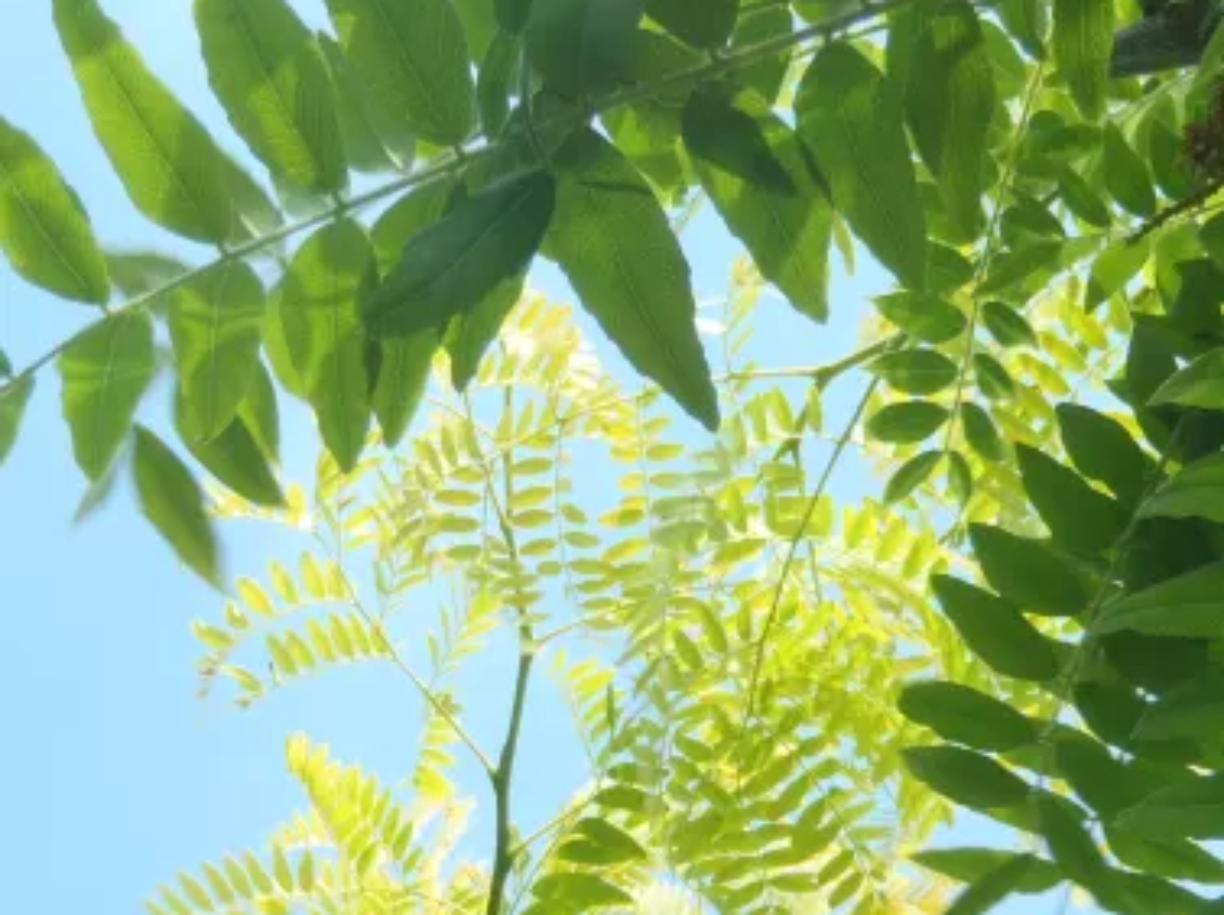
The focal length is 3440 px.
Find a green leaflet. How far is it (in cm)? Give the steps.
Position in the image: (631, 270)
Opposite edges: (573, 144), (709, 426)
Span in pixels = sqrt((709 - 573)**2 + (426 - 144)**2) = 313 px
Actual span ~ 4.4 cm
Distance from the camera = focal length * actual span / span in pixels = 3440 * 4.4 / 313 = 48.4 cm
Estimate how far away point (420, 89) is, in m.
0.50
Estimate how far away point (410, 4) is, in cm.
49.2
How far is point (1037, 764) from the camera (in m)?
0.62
